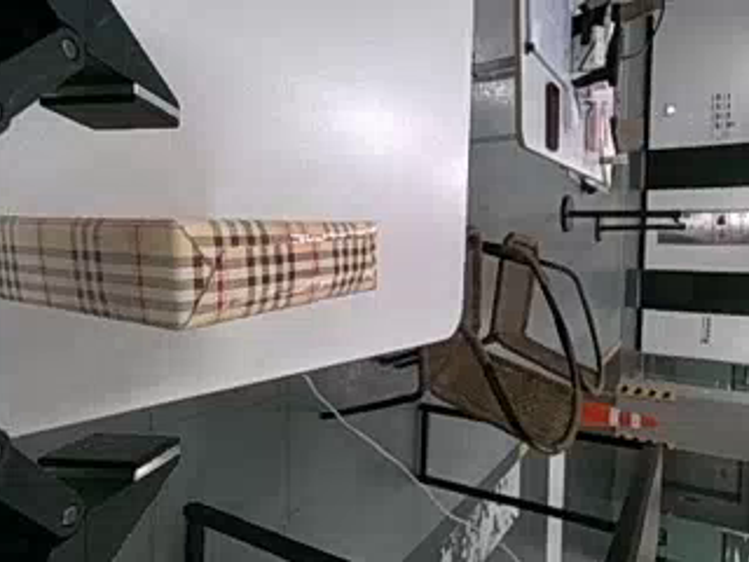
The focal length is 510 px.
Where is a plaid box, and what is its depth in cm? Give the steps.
Pixel: (169, 275)
Endpoints: (180, 329), (182, 221)
Span in pixels = √((182 − 180)² + (329 − 221)²) = 108 px
True span ≈ 2.9 cm
Depth = focal length × true span / span in pixels = 510 × 2.9 / 108 = 13.7 cm
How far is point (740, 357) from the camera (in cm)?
868.9
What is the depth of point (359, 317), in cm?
39.3
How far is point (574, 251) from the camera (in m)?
4.955
